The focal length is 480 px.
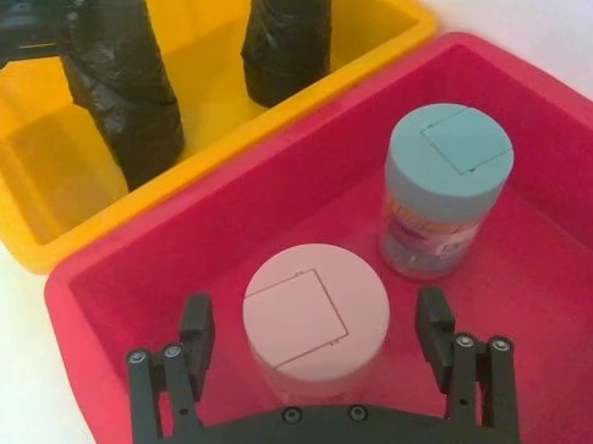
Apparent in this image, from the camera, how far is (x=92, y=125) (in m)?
0.320

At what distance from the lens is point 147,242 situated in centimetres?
19.9

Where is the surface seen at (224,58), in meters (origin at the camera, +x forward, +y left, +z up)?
(0.350, 0.053, 0.120)

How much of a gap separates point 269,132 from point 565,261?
16.3 centimetres

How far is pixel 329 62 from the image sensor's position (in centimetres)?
29.9

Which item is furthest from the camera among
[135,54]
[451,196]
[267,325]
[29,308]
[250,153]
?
[29,308]

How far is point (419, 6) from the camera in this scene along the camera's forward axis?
0.265 m

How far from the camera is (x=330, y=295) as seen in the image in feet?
0.525

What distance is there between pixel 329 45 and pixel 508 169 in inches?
5.90

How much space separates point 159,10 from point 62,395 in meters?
0.251

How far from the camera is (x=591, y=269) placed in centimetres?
24.1

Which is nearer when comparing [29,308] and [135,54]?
[135,54]

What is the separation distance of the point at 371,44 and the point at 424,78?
6.5 cm

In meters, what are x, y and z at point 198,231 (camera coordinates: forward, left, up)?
(0.215, 0.044, -0.004)

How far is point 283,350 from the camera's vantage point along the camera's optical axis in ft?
0.500

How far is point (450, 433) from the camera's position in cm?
10.5

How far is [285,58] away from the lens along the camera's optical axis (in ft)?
0.909

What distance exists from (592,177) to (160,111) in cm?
22.2

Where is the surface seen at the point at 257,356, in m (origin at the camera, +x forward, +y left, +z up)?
(0.159, 0.013, -0.044)

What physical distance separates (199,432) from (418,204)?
4.78 inches

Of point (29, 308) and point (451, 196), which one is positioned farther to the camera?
point (29, 308)

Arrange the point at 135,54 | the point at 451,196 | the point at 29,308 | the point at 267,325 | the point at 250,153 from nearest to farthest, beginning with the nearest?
the point at 267,325 → the point at 451,196 → the point at 250,153 → the point at 135,54 → the point at 29,308

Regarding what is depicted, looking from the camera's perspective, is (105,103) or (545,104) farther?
(105,103)
